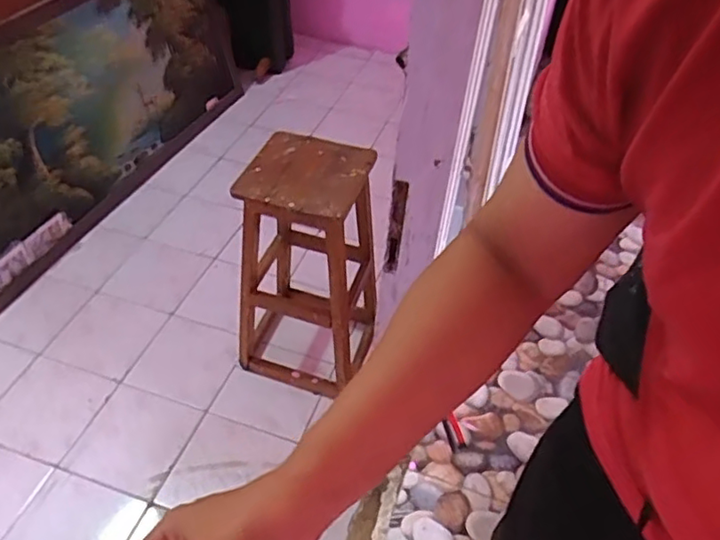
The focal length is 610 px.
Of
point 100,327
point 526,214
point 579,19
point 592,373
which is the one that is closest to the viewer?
point 579,19

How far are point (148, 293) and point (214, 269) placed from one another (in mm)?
253

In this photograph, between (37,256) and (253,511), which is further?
(37,256)

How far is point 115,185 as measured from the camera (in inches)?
95.11

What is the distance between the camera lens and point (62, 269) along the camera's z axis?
7.085 ft

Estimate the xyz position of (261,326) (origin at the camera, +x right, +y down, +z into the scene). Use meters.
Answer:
(-0.321, 0.184, 1.986)

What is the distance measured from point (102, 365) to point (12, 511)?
480mm

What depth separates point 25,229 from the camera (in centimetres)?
206.9

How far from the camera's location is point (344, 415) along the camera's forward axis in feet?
1.354

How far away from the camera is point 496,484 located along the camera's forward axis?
54.27 inches

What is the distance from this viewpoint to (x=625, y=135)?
302 millimetres

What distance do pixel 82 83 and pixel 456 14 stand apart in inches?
72.95

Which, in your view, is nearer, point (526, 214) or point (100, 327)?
point (526, 214)

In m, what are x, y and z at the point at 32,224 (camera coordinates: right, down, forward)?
(-1.131, -0.158, 2.099)

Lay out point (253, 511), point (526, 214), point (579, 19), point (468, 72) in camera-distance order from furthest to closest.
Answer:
point (468, 72) > point (526, 214) > point (253, 511) > point (579, 19)

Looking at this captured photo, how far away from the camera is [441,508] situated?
1322 millimetres

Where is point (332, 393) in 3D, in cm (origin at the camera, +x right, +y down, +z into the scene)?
(-8.5, 37.6, 185.6)

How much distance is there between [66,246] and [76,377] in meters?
0.578

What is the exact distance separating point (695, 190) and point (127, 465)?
178.3 cm

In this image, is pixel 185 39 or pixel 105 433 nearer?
pixel 105 433

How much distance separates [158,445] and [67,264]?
31.63 inches

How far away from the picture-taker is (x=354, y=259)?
1794 mm

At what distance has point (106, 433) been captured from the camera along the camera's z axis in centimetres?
179.0
